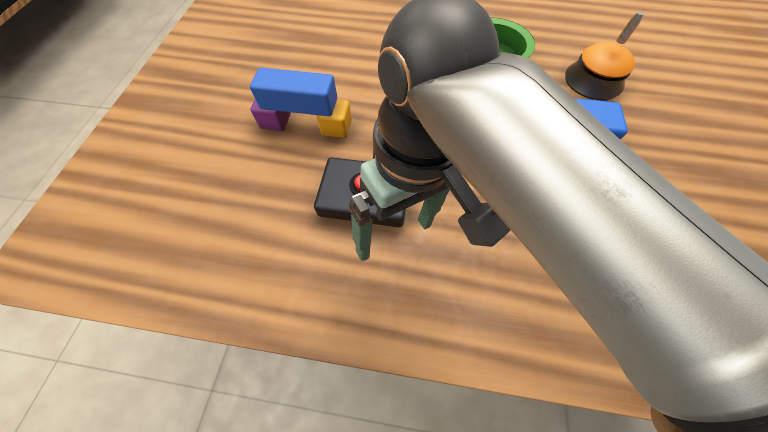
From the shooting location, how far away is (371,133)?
565 mm

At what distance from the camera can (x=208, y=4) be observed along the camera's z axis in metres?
0.77

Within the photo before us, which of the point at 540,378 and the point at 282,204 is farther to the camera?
the point at 282,204

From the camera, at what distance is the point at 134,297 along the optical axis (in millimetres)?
432

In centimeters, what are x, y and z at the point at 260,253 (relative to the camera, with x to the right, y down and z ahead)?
(-18.6, 5.7, 46.0)

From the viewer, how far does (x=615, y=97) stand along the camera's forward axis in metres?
0.60

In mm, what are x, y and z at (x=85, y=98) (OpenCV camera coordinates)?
(-1701, -670, 1736)

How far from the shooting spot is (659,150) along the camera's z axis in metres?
0.54

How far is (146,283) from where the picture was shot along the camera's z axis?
441 millimetres

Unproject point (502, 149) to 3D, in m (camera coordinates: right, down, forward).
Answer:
(0.051, -0.029, 0.132)

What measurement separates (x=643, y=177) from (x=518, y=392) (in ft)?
1.15

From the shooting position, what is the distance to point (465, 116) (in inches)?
5.51

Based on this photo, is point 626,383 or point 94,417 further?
point 94,417

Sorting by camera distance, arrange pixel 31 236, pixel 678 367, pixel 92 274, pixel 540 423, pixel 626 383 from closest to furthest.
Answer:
pixel 678 367 < pixel 626 383 < pixel 92 274 < pixel 31 236 < pixel 540 423

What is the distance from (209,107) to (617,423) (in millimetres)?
1482

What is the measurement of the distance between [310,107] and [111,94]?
197.6 cm

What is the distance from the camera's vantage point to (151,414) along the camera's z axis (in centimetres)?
102.9

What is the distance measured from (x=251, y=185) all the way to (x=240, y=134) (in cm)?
12.1

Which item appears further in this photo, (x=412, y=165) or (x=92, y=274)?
(x=92, y=274)

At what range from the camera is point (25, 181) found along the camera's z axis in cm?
147.7

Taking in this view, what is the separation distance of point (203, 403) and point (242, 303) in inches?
35.76

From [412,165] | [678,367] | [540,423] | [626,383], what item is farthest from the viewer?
[540,423]

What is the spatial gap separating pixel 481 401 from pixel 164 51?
1.34 m
